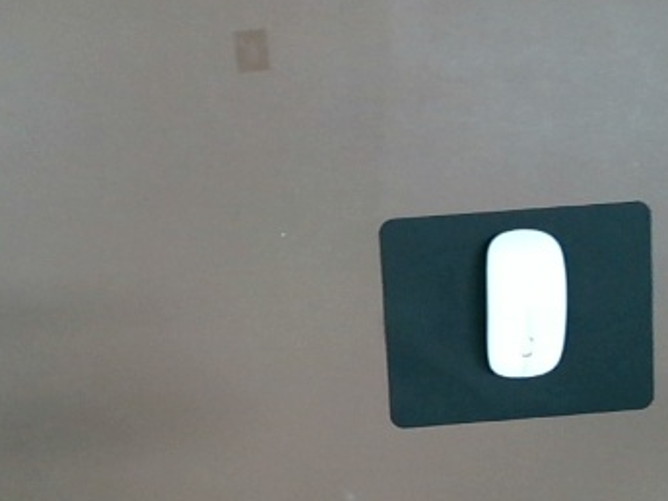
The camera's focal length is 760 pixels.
A string stretched from point [333, 167] to point [490, 222] would measure 126 mm.
distance from point [350, 445] to point [280, 195] is roughly 202 mm
Straight-line distance, point [313, 53] to point [498, 144]: 152 mm.
The camera depth at point [313, 53] is 550 mm.
In camera coordinates, point [265, 437] has a depth of 582 mm.
The camera is separated from point [280, 195] by 560 mm.
